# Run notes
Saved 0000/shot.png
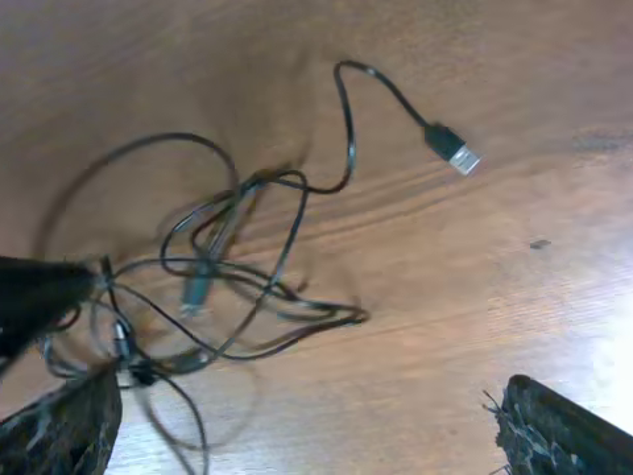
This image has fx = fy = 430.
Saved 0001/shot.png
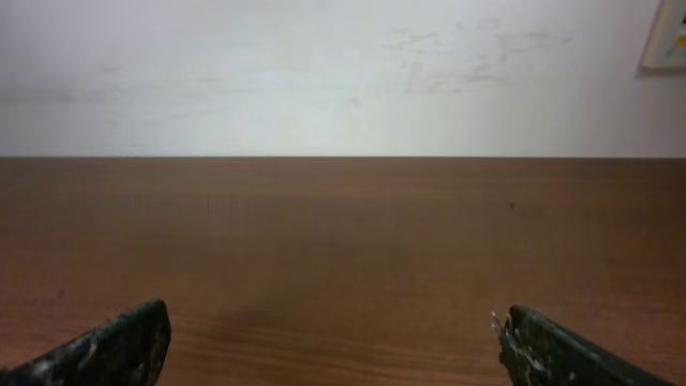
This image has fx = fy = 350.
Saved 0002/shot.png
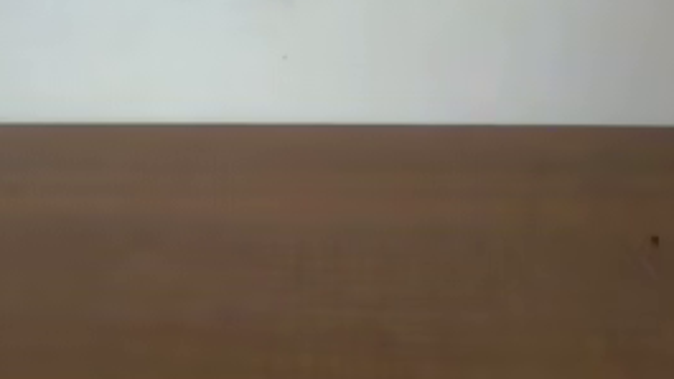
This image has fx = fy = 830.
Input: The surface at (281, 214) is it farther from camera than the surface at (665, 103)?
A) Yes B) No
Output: B
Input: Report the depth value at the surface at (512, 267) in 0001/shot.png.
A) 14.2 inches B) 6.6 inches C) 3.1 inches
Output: A
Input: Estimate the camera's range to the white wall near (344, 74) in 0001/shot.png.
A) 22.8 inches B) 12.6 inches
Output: A
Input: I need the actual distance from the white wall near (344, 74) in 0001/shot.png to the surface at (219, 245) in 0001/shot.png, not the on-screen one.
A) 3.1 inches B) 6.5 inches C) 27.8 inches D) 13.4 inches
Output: D
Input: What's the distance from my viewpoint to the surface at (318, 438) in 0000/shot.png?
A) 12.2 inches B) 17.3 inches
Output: A
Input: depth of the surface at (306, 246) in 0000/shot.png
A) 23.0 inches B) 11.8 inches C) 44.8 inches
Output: B
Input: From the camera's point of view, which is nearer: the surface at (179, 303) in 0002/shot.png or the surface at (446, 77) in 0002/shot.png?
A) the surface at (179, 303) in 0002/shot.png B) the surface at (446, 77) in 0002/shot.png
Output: A
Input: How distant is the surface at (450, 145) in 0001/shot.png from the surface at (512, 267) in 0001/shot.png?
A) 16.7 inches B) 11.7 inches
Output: B
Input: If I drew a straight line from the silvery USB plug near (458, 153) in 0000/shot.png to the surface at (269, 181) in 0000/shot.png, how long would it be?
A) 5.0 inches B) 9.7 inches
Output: A
